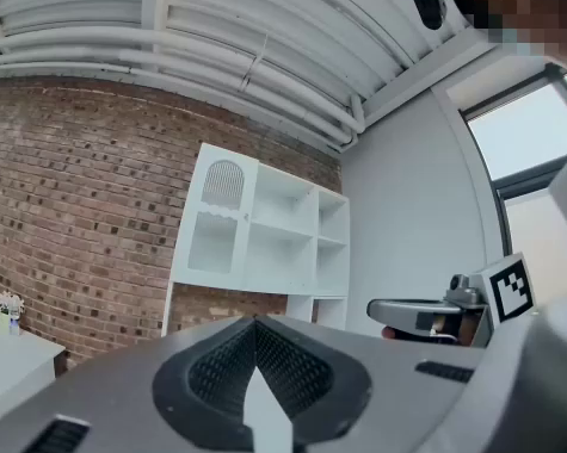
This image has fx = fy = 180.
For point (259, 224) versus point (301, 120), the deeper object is point (301, 120).
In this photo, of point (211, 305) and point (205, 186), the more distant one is point (211, 305).
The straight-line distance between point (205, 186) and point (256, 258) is 51.9 centimeters.
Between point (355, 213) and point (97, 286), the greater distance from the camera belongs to point (355, 213).
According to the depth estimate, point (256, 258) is 104.7 centimeters from the camera.
